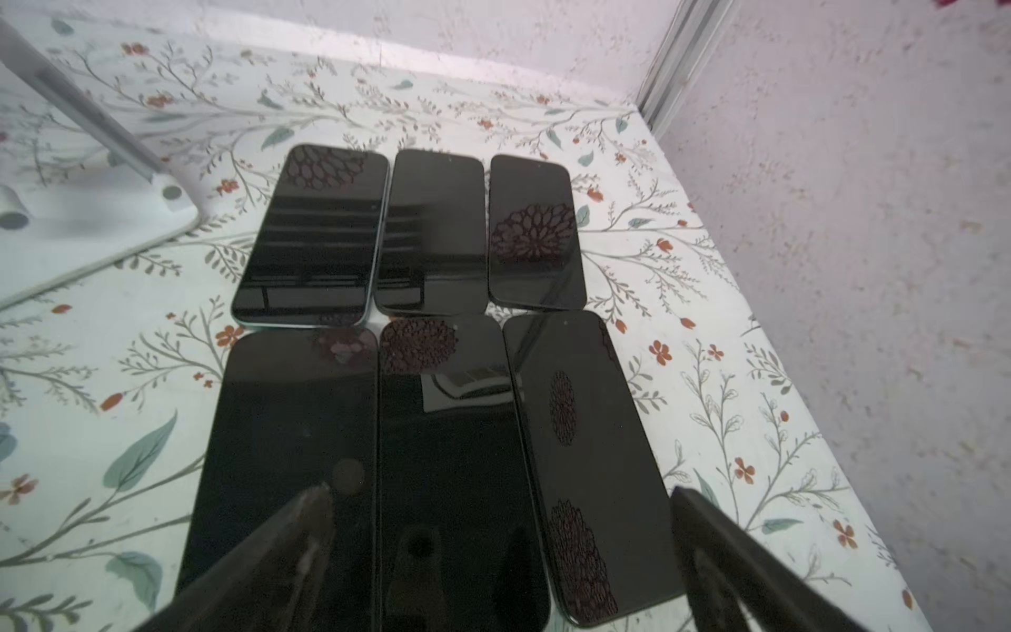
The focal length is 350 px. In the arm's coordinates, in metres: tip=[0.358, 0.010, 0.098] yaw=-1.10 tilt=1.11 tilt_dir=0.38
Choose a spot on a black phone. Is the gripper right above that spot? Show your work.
Black phone: at (433, 262)
Going straight down, the gripper lands at: (467, 538)
Gap right in the image ≈ -0.030 m
Gap up in the image ≈ 0.150 m
Image right, in the arm's axes = (cos(yaw), sin(yaw)) = (cos(-1.10), sin(-1.10)) = (0.454, -0.891)
Image up, in the arm's axes = (-sin(yaw), cos(yaw)) = (0.891, 0.454)
Move = gap right × image right + gap up × image up = -0.030 × (0.454, -0.891) + 0.150 × (0.891, 0.454) = (0.120, 0.095) m
Goal = tip + move = (0.358, 0.010) + (0.120, 0.095) = (0.478, 0.105) m
Distance to move = √(0.120² + 0.095²) = 0.153 m
Lined up (within 0.02 m)? 0.153 ≥ 0.02, so no
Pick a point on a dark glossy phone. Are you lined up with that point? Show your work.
Dark glossy phone: at (602, 492)
Going straight down, the gripper lands at: (467, 538)
Gap right in the image ≈ 0.068 m
Gap up in the image ≈ 0.019 m
Image right, in the arm's axes = (cos(yaw), sin(yaw)) = (cos(-1.10), sin(-1.10)) = (0.454, -0.891)
Image up, in the arm's axes = (-sin(yaw), cos(yaw)) = (0.891, 0.454)
Move = gap right × image right + gap up × image up = 0.068 × (0.454, -0.891) + 0.019 × (0.891, 0.454) = (0.048, -0.052) m
Goal = tip + move = (0.358, 0.010) + (0.048, -0.052) = (0.406, -0.042) m
Distance to move = √(0.048² + (-0.052)²) = 0.071 m
Lined up (within 0.02 m)? 0.071 ≥ 0.02, so no
